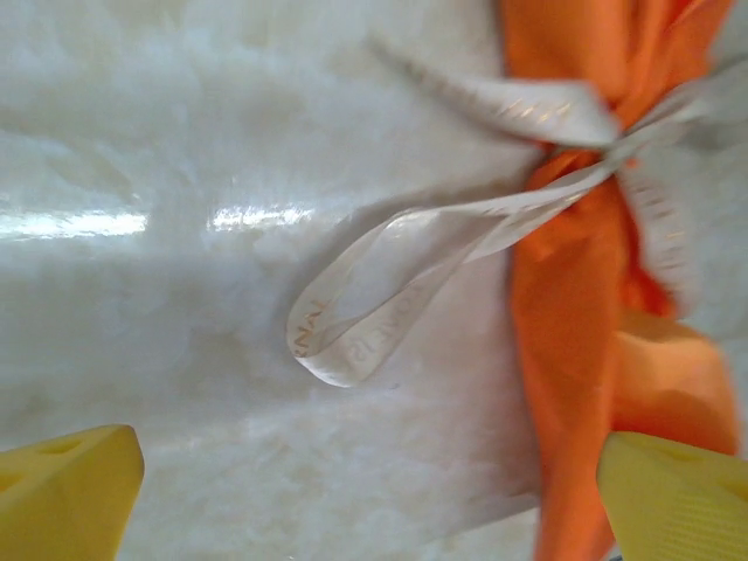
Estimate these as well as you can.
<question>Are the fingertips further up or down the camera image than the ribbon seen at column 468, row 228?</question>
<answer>Down.</answer>
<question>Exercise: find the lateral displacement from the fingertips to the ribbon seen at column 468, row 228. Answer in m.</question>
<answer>Right by 0.051m.</answer>
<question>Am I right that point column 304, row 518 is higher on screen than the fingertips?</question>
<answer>No.</answer>
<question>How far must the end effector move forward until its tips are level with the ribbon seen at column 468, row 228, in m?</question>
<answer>0.160m.</answer>
